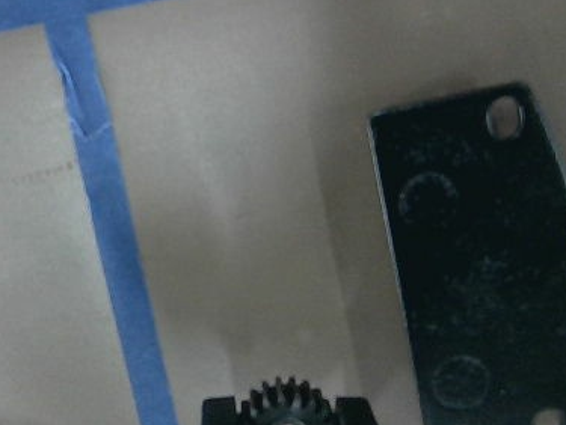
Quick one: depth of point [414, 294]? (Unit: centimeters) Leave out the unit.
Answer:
16.3
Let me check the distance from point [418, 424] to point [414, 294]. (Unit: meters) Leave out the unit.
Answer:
0.041
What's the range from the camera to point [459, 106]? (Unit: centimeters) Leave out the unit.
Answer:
15.4
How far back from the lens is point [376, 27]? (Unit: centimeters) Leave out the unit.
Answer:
15.8
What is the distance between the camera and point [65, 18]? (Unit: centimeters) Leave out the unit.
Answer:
15.7
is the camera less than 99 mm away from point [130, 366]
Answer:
Nope
